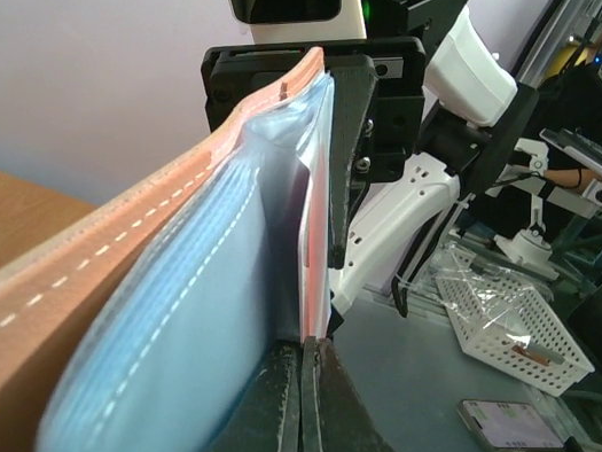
Estimate the distance between the camera and the point at <482, 277>.
about 87.3 centimetres
Calculate the distance from the point at <484, 180> to the point at <482, 277>.
about 44.3 centimetres
Guess how far the point at <32, 232> is from the lens.
about 59.5 centimetres
What's the z-distance of the point at <525, 297> from the camera?
about 97.6 centimetres
Relative to the point at <198, 279>, how far back does the point at <213, 41> sit?
about 57.6 centimetres
What distance is the point at <550, 438> from the camera at?
about 65.7 centimetres
the depth at the point at <484, 180>?
about 48.4 centimetres
